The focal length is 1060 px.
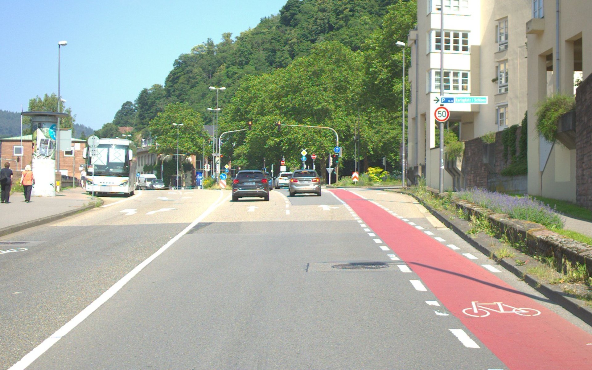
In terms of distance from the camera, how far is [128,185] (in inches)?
2496

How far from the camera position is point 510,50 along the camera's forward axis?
67068mm

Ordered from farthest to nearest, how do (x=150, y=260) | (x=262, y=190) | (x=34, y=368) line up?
(x=262, y=190) > (x=150, y=260) > (x=34, y=368)

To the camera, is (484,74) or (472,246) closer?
(472,246)

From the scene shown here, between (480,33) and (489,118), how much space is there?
5763mm

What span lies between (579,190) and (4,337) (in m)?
28.4

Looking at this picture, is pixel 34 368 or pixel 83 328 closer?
pixel 34 368

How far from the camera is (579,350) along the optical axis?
8.95m

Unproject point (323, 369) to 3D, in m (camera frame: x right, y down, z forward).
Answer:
(0.22, 1.41, 7.95)

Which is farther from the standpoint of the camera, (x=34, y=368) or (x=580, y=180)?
(x=580, y=180)

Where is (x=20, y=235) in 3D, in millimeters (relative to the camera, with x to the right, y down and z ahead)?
(-6601, 1295, 25489)

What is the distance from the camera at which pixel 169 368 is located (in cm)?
811

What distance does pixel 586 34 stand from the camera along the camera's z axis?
38.0 meters

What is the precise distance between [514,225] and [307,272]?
5.01m

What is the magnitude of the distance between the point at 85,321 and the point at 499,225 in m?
11.5

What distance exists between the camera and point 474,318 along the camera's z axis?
10.8 metres

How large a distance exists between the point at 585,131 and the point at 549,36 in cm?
1109

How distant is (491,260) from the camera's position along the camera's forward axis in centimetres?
1638

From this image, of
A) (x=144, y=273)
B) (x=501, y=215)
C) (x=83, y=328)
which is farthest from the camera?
(x=501, y=215)

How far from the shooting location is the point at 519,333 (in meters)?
9.80

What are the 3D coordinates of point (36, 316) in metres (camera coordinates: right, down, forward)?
(-2.65, 1.39, 10.90)

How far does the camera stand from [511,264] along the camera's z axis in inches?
610

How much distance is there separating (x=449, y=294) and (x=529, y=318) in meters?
1.84
